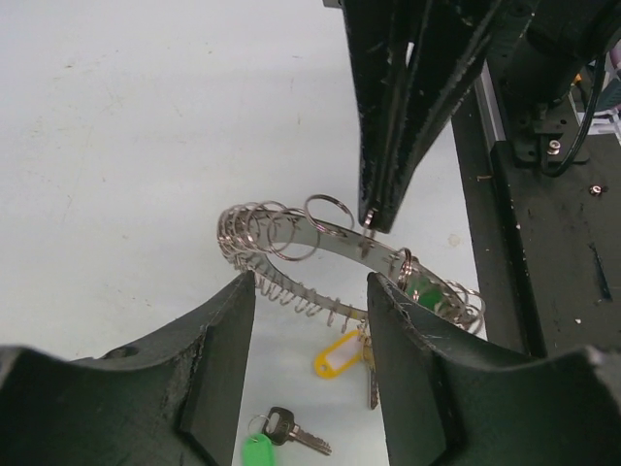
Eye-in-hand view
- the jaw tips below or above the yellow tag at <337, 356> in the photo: above
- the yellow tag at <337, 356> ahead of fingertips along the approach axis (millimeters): 35
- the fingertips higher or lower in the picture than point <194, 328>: higher
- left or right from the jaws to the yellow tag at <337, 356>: right
